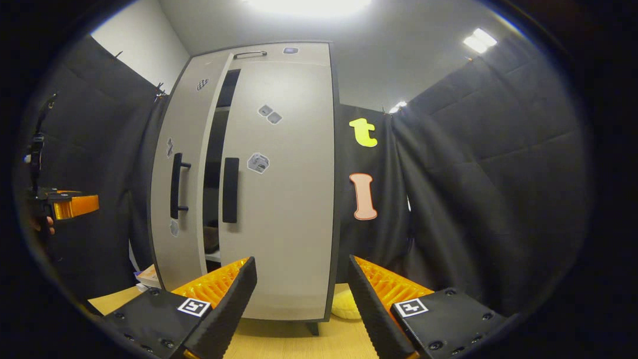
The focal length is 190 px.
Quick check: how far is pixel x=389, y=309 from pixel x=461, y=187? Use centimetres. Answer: 96.4 centimetres.
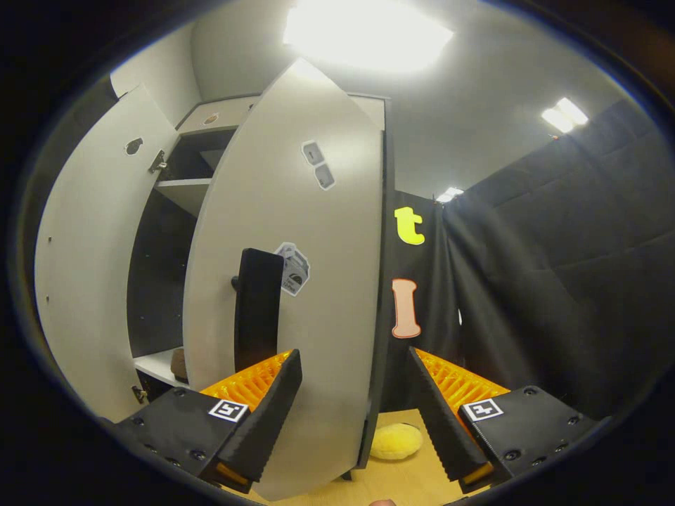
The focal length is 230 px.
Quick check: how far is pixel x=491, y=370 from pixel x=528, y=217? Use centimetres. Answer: 79.3 centimetres.
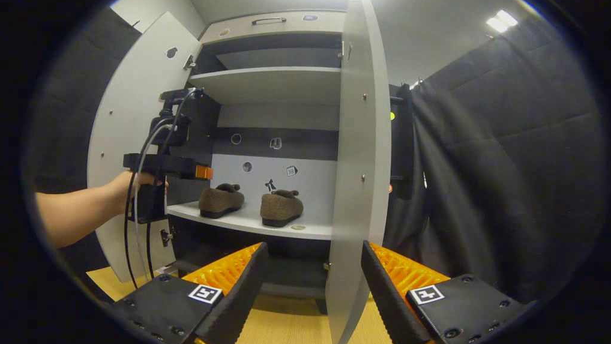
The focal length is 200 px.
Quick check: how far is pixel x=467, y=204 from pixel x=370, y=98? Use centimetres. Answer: 95.8 centimetres.
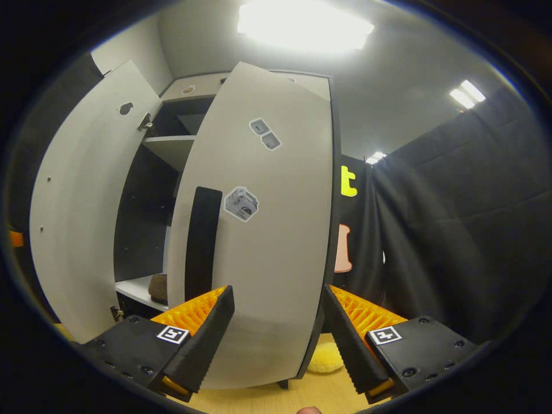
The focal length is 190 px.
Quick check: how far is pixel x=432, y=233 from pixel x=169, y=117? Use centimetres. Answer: 125.1 centimetres.
